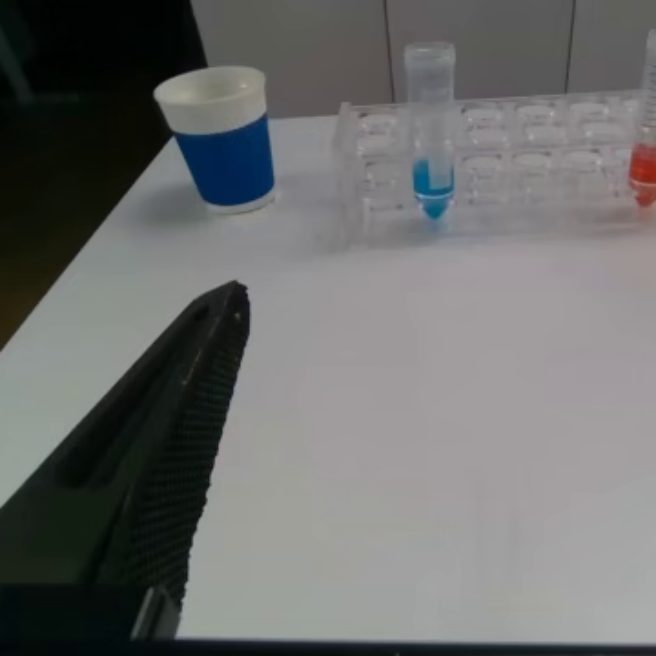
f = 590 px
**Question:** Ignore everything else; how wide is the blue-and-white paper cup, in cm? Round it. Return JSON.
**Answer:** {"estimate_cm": 6}

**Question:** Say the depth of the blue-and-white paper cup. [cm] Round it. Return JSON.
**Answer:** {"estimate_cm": 42}

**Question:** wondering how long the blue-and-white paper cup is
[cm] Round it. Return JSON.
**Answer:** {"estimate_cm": 11}

